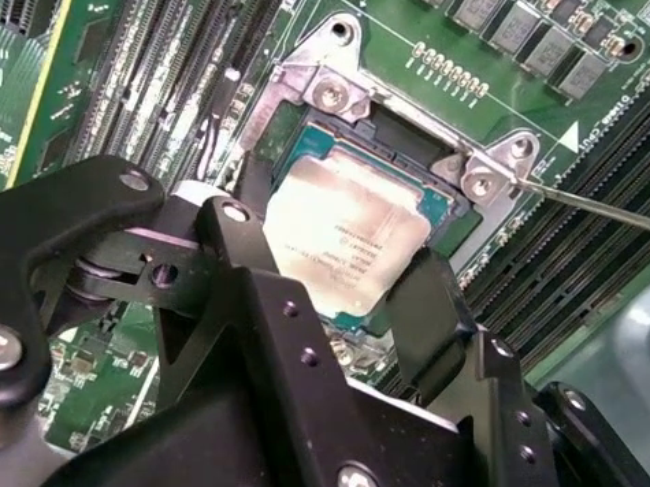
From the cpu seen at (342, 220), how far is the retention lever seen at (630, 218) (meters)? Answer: Somewhere around 0.081 m.
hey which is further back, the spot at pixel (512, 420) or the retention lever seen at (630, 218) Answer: The retention lever seen at (630, 218), by depth.
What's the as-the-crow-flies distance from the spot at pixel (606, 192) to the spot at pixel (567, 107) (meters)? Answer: About 0.028 m, straight-line.
